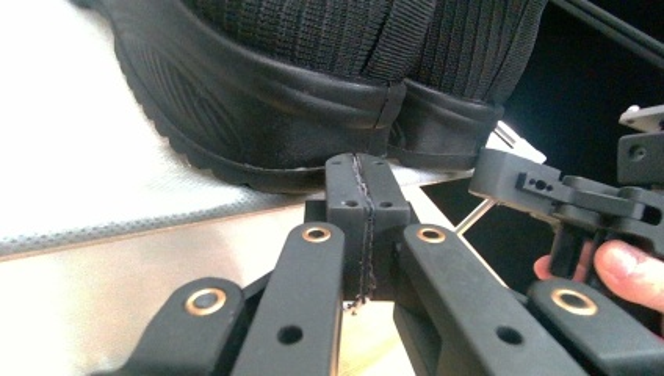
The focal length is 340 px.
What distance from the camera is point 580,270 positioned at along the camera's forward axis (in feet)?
0.642

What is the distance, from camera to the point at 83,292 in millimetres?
241

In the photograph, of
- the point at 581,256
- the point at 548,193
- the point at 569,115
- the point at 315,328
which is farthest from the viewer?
the point at 569,115

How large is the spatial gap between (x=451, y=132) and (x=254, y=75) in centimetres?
10.0

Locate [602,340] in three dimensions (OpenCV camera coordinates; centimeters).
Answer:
(3.9, 2.2, 4.9)

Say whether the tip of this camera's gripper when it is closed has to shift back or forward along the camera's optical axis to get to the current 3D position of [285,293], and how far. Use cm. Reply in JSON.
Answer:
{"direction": "back", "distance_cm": 5.5}

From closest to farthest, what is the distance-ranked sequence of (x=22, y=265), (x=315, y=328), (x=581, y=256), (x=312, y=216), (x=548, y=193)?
(x=315, y=328) < (x=312, y=216) < (x=548, y=193) < (x=581, y=256) < (x=22, y=265)

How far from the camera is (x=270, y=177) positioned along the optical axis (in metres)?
0.126

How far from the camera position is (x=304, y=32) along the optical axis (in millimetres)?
104

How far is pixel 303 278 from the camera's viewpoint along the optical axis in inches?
2.38

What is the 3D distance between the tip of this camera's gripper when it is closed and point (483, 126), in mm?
90

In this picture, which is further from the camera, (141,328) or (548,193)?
(141,328)

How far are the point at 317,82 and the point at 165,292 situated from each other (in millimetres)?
233

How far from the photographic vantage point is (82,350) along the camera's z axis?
0.218 metres

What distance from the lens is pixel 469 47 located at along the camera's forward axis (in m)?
0.148

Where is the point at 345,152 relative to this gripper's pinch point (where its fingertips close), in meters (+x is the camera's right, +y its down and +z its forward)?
(-0.005, -0.016, 0.024)

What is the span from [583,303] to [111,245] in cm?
31.0

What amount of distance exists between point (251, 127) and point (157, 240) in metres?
0.227

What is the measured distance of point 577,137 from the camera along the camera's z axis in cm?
76.3

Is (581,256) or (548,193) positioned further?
(581,256)

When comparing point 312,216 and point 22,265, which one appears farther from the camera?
point 22,265

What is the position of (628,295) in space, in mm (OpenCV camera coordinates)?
(140, 51, 160)

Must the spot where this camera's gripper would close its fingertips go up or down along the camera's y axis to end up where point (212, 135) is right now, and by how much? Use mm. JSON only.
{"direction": "up", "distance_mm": 21}

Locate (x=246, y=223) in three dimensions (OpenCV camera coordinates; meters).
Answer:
(-0.089, 0.036, 0.354)

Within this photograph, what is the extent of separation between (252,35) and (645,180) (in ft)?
0.755

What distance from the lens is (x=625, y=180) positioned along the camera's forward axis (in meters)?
0.208

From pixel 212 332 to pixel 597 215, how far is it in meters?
0.185
